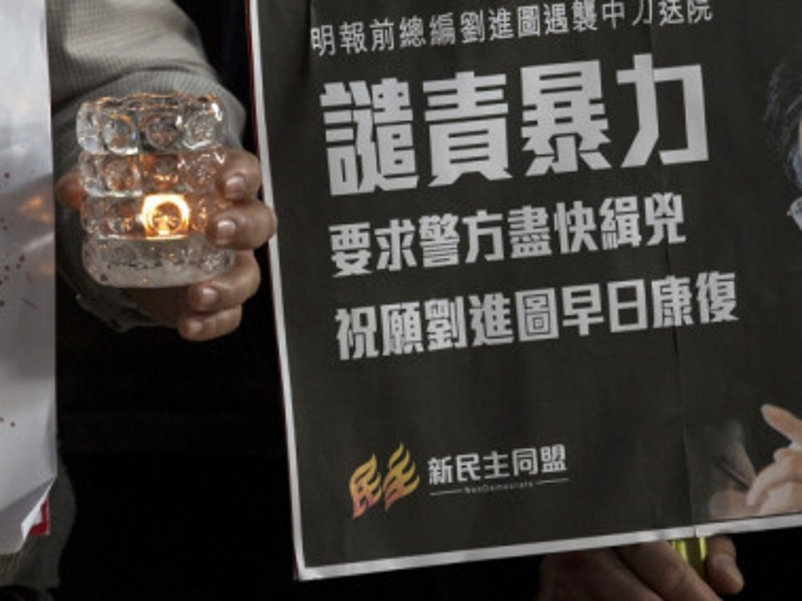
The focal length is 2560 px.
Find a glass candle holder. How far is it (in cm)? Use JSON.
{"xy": [151, 187], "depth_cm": 122.3}
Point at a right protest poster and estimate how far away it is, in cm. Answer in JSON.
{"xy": [663, 231], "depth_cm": 131.8}
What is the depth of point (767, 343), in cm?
133.1
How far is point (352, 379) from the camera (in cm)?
130.9
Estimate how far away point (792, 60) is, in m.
1.322
